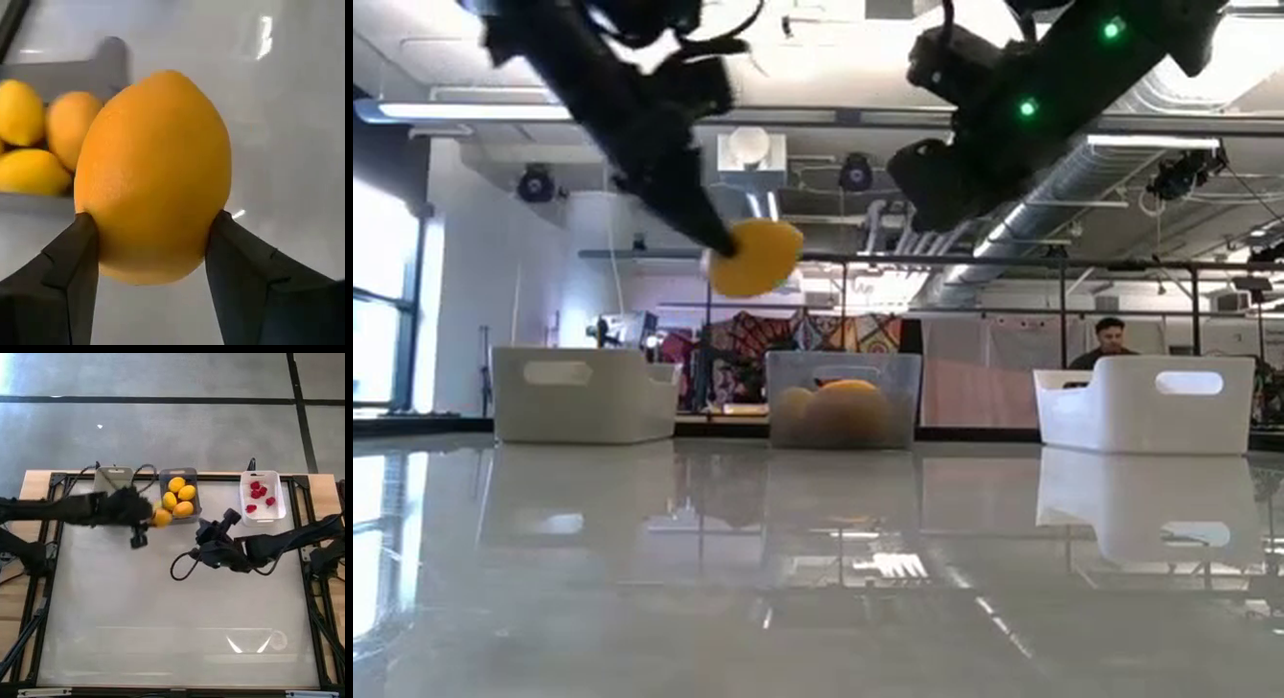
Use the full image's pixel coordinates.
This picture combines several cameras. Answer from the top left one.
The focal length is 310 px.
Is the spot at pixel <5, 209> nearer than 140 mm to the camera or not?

nope

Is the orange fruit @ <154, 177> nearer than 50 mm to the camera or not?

nope

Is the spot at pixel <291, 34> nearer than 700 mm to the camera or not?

yep

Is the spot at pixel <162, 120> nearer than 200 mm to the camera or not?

yep

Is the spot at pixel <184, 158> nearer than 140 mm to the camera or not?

yep

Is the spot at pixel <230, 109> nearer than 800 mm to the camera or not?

yep

